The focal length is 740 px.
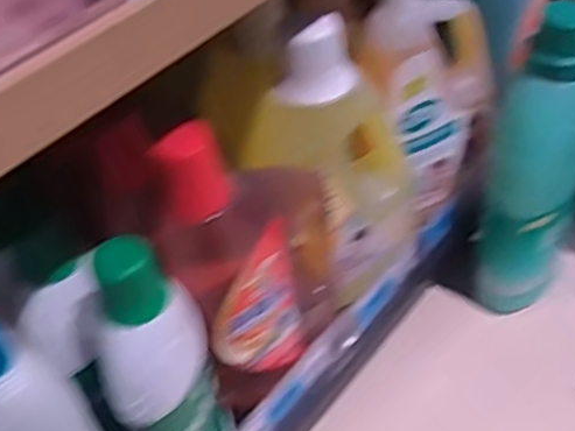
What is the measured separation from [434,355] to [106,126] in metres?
0.497

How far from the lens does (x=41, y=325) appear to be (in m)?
0.512

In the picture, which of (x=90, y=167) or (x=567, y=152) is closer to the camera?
(x=90, y=167)

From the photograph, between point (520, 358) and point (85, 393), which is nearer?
point (85, 393)

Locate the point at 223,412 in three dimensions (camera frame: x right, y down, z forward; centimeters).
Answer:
(-5.5, 16.9, 62.6)

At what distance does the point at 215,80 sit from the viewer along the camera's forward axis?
664mm

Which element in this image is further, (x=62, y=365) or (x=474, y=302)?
(x=474, y=302)

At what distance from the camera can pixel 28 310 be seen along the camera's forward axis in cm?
51.1

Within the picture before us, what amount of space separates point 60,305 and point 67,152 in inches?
4.13

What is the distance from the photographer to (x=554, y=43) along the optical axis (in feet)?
2.071

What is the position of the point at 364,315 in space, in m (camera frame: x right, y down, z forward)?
(0.073, 0.095, 0.698)

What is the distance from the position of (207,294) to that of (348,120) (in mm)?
216

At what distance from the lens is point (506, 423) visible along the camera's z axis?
0.804 metres

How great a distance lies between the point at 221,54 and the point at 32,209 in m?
0.233

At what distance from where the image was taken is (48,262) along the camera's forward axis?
516 mm

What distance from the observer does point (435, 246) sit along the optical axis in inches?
30.63

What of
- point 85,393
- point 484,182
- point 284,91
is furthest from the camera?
point 484,182

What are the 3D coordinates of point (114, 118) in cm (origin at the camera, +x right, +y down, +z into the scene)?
(-11.4, -6.4, 49.4)

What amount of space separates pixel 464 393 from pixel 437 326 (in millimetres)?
80

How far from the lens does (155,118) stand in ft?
2.305

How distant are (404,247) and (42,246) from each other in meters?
0.359

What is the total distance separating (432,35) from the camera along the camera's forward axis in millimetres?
671

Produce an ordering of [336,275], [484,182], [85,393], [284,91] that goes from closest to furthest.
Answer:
[85,393]
[284,91]
[336,275]
[484,182]
